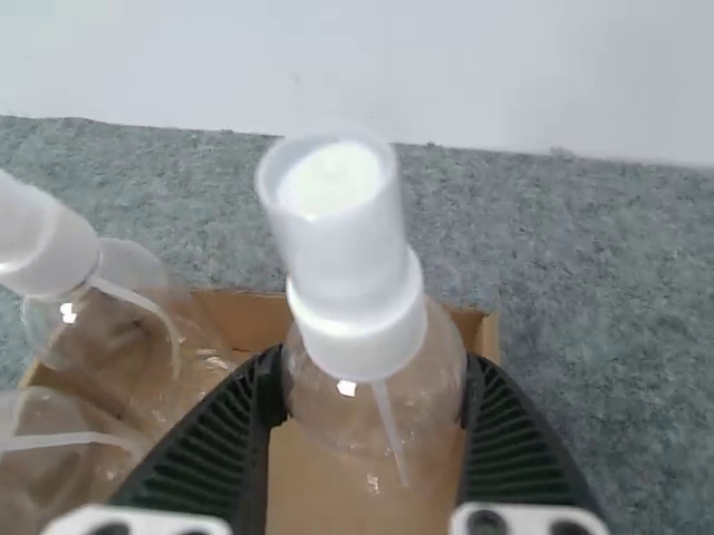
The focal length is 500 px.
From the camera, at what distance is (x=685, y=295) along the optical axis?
278 millimetres

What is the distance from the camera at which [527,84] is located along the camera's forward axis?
33.2 centimetres

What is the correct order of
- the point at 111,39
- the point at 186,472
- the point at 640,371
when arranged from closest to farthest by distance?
1. the point at 186,472
2. the point at 640,371
3. the point at 111,39

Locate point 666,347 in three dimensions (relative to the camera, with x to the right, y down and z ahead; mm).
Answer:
(156, 41, 263)

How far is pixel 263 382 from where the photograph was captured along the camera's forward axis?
113 mm

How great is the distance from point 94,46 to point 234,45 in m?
0.107

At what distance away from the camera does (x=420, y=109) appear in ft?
1.198

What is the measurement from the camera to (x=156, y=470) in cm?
8.5

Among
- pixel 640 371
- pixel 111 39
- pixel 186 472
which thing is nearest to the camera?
pixel 186 472

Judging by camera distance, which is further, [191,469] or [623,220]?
[623,220]

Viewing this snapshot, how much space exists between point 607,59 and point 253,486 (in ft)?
1.037

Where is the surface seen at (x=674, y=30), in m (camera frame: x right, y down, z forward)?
(0.172, -0.133, 0.281)

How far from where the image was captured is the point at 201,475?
0.086m

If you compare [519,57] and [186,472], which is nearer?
[186,472]

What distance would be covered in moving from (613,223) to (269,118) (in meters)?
0.256

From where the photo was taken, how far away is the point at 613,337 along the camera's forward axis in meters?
0.270

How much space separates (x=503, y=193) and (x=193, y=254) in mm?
215

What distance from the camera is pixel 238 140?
16.08 inches

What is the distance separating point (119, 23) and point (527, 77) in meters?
0.276

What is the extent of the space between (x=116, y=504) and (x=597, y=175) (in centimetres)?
33.6

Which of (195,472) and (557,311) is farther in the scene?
(557,311)

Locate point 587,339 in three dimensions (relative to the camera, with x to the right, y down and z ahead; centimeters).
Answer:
(11.8, 3.8, 27.0)

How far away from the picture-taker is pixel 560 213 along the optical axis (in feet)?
1.059
